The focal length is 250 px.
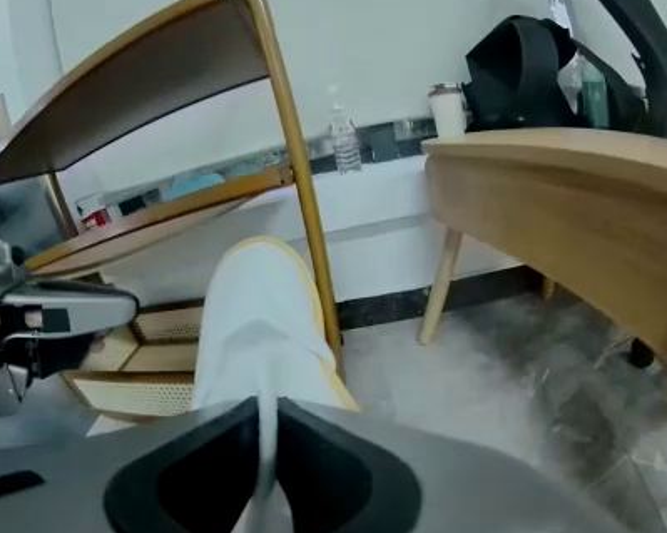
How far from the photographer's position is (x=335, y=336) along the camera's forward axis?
14.32 inches

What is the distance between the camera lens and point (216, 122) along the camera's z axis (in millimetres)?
594

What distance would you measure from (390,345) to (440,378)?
0.502 ft

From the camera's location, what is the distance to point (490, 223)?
0.325 metres

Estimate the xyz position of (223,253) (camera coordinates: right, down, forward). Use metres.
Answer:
(-0.268, -0.035, 0.572)

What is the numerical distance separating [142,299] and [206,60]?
0.666 metres

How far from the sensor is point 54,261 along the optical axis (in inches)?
9.57

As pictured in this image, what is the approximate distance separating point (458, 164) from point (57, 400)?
97.1 cm

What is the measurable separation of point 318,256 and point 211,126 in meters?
0.567

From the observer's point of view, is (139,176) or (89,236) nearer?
(89,236)

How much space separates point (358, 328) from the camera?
2.349 ft

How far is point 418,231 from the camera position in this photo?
617mm

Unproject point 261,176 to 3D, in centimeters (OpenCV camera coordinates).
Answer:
(-7.2, -9.6, 24.7)

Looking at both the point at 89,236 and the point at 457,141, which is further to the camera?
the point at 457,141

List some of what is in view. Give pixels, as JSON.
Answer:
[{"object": "floor", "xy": [517, 356]}]

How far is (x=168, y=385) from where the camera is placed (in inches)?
14.35

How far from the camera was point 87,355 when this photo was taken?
0.486 feet

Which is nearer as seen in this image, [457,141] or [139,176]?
[457,141]
